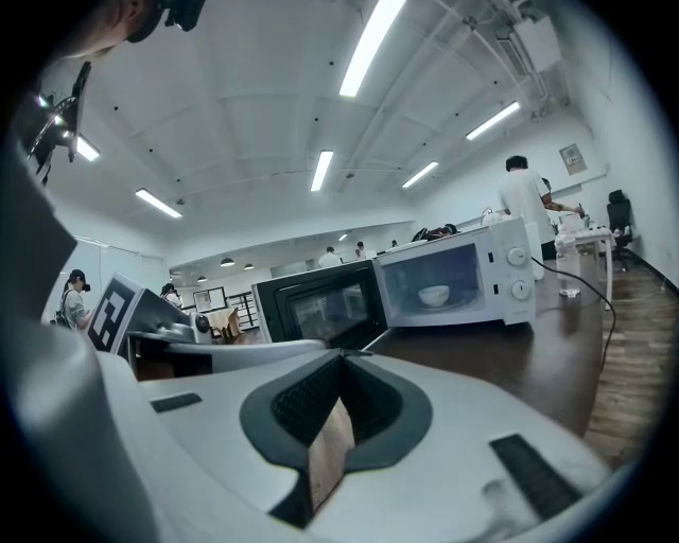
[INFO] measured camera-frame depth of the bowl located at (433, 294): 42.6 centimeters.
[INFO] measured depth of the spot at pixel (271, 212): 369.5 centimeters.
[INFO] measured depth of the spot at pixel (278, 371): 6.8 centimeters.
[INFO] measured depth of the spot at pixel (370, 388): 7.0 centimeters.
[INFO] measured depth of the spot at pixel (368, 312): 46.5 centimeters.
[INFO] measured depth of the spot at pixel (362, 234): 506.6 centimeters.
